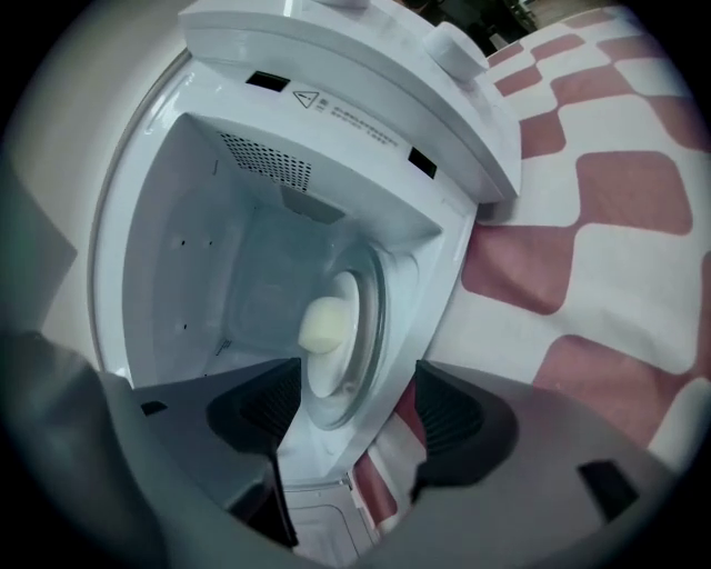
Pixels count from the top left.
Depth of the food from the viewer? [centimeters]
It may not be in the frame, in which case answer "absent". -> roughly 17.1cm
